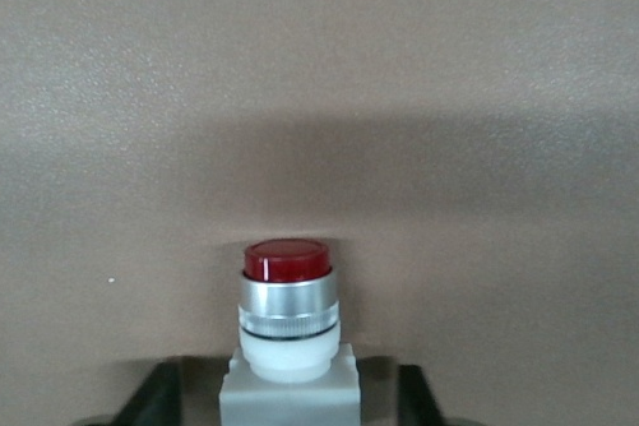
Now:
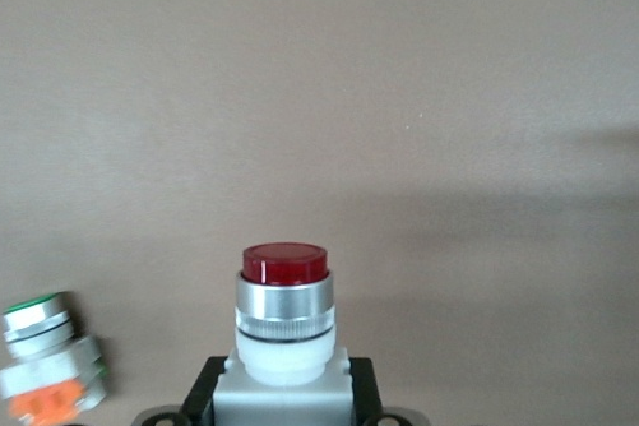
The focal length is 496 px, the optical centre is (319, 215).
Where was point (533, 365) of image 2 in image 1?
[636, 346]
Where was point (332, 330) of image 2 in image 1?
moved
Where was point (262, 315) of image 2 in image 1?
moved
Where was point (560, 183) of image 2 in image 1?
out of view
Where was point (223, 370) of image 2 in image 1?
on the gripper
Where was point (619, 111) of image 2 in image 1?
out of view
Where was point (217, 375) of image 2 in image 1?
on the gripper
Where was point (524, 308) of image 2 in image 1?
[624, 247]
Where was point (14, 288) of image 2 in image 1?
out of view
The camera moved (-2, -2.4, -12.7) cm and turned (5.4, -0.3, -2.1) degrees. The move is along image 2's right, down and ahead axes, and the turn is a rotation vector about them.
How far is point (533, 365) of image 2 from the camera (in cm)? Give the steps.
In image 1: (636, 346)
Lens distortion: small
Corrected for the turn = (636, 346) rotated by (-5.4, 0.3, 2.1) degrees = (644, 410)
Shift in x = 644 - 533 = 111 px
Pixels from centre = 644 - 319 = 325 px
Depth = (focal length · move right - pixels from centre · move ahead) / shift = (496 · (-2) - 325 · (-12.7)) / 111 = (-992 - (-4127.5)) / 111 = 3135.5 / 111 = 28.2 cm
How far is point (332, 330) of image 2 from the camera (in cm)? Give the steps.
In image 1: it moved, so can't triangulate
Depth by eye ≈ 14.0 cm
